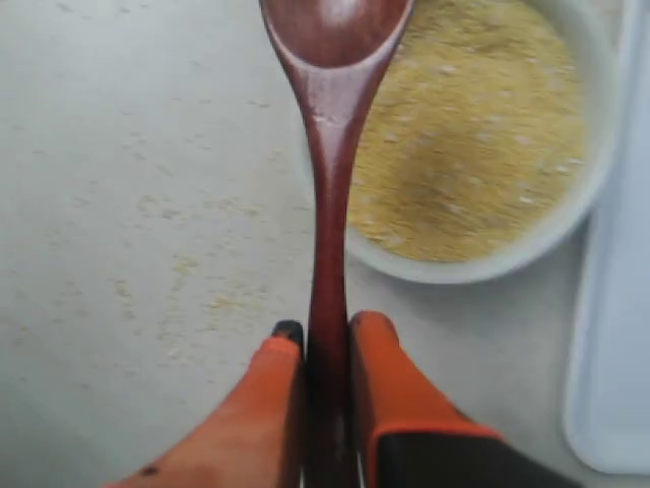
Measured from the camera, the farther of the spot at x=555, y=113 and the spot at x=83, y=452 is the spot at x=83, y=452.
The camera is separated from the spot at x=280, y=196 by 9.6 inches.
The camera sees the spot at x=597, y=312 at a depth of 10.0 inches.
